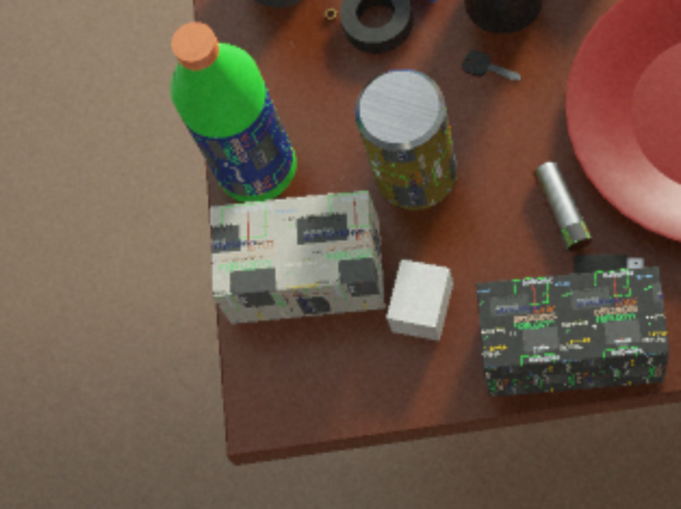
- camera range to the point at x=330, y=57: 123.3 cm
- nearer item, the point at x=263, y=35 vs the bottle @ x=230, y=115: the bottle @ x=230, y=115
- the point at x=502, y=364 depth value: 103.8 cm
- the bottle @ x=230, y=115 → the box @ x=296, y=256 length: 11.9 cm
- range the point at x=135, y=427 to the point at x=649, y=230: 106.9 cm
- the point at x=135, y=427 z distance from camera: 203.8 cm
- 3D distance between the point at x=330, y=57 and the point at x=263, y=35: 6.2 cm
